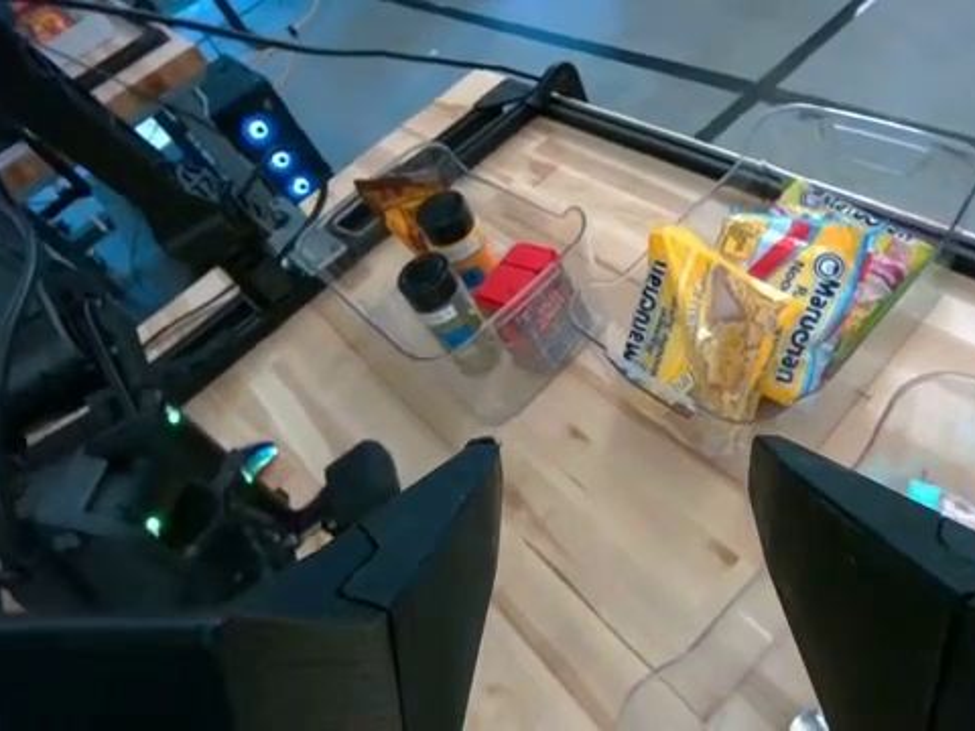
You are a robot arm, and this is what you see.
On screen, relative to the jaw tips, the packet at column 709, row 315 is higher.
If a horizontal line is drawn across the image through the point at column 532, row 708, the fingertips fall above it.
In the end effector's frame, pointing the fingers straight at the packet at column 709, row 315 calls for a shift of 71 mm to the right and 63 mm down.
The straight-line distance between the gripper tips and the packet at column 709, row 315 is 317 mm.
